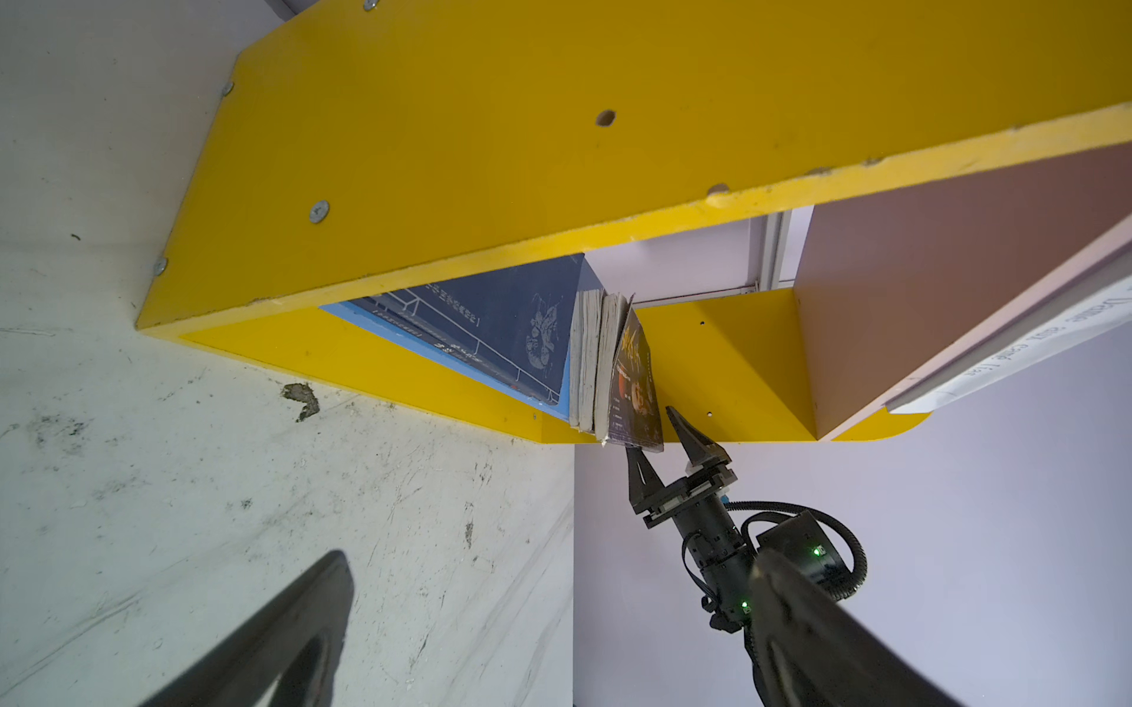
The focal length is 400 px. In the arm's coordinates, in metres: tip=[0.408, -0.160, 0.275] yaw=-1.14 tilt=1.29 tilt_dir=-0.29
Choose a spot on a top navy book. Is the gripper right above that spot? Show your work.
Top navy book: at (497, 317)
Where the gripper would land: (61, 540)
Offset right in the image ≈ 0.094 m
Offset up in the image ≈ 0.113 m
Image right, in the arm's axes = (cos(yaw), sin(yaw)) = (cos(-1.14), sin(-1.14)) = (0.418, -0.909)
Image up, in the arm's axes = (-sin(yaw), cos(yaw)) = (0.909, 0.418)
Move = offset right × image right + offset up × image up = 0.094 × (0.418, -0.909) + 0.113 × (0.909, 0.418) = (0.142, -0.038) m
Goal = tip + move = (0.408, -0.160) + (0.142, -0.038) = (0.550, -0.198) m
Length of the move = √(0.142² + (-0.038)²) = 0.147 m
Lined up (within 0.02 m)? 0.147 ≥ 0.02, so no
